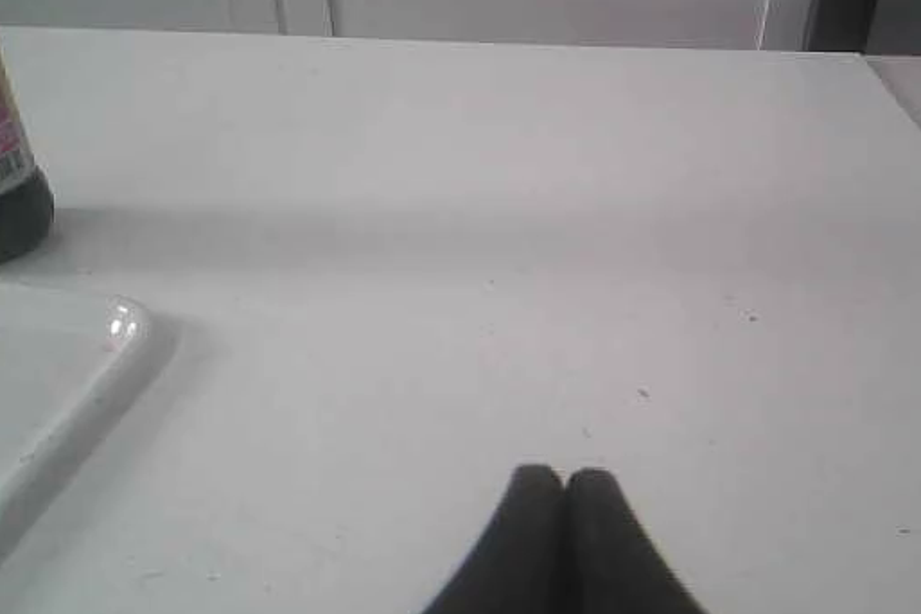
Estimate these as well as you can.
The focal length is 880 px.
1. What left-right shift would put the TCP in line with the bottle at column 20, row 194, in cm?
Probably 25.3 cm left.
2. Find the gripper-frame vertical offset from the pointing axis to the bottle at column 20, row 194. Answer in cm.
It's 3.0 cm down in the gripper's frame.
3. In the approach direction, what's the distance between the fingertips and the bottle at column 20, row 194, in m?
Estimated 0.316 m.
